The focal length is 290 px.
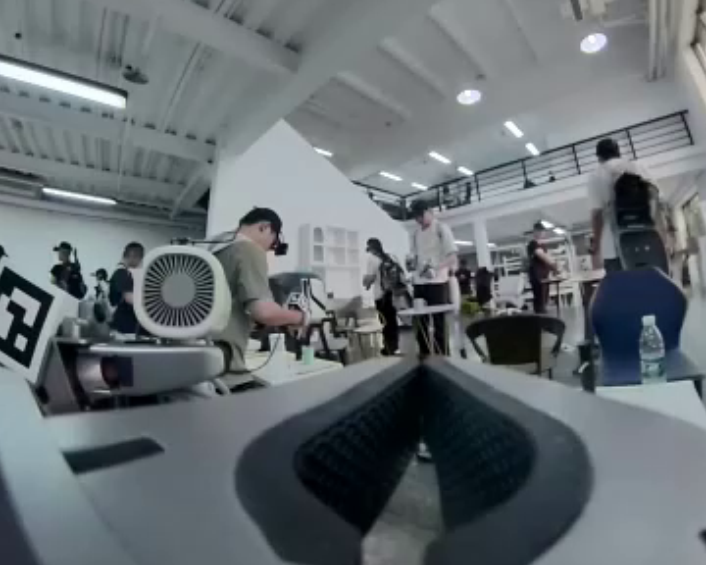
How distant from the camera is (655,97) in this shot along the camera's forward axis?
10.899ft

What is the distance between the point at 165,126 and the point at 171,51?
125.5cm

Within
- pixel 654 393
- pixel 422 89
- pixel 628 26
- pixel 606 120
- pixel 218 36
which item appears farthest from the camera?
pixel 422 89

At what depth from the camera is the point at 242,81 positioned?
2.194 meters

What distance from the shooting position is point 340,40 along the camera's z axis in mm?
1477

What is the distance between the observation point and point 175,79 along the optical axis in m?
2.125

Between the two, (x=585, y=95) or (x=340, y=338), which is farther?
(x=585, y=95)

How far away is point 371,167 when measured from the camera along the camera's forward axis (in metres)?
8.962

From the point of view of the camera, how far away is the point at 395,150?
825.0 cm

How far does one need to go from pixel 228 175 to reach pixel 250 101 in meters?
0.964

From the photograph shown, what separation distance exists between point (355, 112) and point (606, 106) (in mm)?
6717

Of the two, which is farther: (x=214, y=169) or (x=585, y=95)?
(x=585, y=95)

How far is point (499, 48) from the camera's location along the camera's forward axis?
472.9 centimetres

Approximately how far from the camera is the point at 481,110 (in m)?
6.237

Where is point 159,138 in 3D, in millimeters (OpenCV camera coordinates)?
(-2320, -1504, 3008)

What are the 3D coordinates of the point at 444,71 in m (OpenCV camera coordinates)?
(2.075, -5.194, 5.833)

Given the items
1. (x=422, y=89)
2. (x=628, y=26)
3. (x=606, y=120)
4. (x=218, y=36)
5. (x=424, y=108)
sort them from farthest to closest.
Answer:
(x=424, y=108) → (x=422, y=89) → (x=606, y=120) → (x=628, y=26) → (x=218, y=36)

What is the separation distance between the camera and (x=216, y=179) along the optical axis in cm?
305.2

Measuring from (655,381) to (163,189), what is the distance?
19.321 feet

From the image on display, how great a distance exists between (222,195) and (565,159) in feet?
22.671

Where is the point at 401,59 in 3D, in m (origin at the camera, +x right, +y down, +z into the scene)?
(0.896, -5.118, 5.541)

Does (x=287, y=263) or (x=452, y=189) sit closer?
(x=287, y=263)

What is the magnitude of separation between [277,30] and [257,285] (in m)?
1.778
